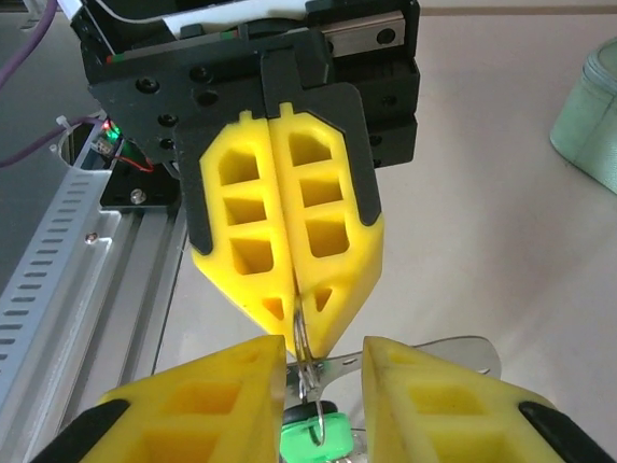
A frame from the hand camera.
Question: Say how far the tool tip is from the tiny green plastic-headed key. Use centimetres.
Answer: 3.3

